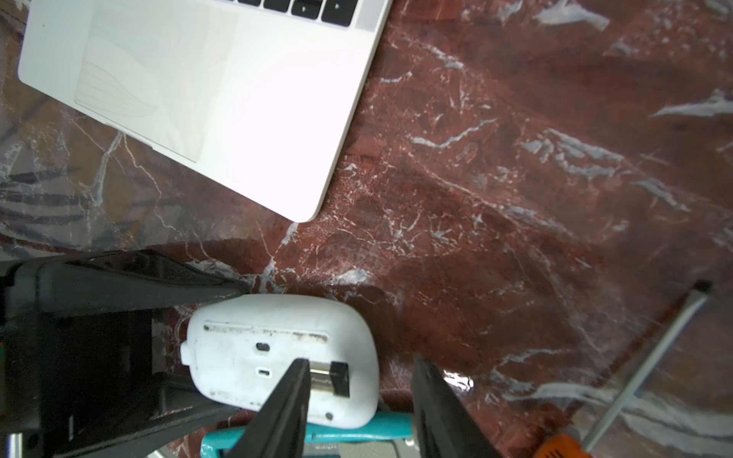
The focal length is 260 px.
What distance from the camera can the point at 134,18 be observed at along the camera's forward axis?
0.174m

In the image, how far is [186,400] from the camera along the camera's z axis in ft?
0.523

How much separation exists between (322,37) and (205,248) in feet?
0.452

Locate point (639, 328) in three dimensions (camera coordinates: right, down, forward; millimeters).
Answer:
(109, 38, 100)

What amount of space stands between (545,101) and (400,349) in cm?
12.4

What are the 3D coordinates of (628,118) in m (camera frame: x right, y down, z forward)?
(0.105, -0.039, 0.100)

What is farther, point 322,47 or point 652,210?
point 322,47

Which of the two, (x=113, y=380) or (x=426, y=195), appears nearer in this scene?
(x=426, y=195)

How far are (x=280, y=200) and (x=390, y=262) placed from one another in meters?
0.066

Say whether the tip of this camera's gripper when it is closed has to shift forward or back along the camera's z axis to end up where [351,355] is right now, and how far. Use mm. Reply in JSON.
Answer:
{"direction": "forward", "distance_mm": 18}

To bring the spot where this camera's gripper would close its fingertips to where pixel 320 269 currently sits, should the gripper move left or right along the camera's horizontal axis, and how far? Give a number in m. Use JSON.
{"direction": "left", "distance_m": 0.023}

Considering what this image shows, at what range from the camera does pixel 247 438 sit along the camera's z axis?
0.199ft

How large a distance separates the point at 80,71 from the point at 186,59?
0.108 meters

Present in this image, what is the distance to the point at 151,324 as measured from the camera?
0.187m

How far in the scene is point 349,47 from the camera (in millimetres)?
126

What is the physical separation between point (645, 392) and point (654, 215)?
2.54 inches

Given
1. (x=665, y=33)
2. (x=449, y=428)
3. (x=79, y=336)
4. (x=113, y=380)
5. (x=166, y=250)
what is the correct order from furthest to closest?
(x=166, y=250), (x=113, y=380), (x=79, y=336), (x=665, y=33), (x=449, y=428)

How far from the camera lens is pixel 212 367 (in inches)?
5.23

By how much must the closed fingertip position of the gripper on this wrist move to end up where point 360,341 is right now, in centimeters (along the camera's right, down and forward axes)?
(-0.1, -0.2, 2.0)

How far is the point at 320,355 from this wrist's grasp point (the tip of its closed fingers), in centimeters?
2.7

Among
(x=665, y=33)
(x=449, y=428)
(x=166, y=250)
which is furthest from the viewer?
(x=166, y=250)

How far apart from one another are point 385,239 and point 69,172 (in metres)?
0.275

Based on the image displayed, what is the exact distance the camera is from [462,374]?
0.121 m

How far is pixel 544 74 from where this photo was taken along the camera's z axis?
4.27 inches

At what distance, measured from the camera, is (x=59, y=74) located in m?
0.201

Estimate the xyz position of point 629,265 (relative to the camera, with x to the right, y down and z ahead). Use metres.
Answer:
(0.106, 0.015, 0.101)
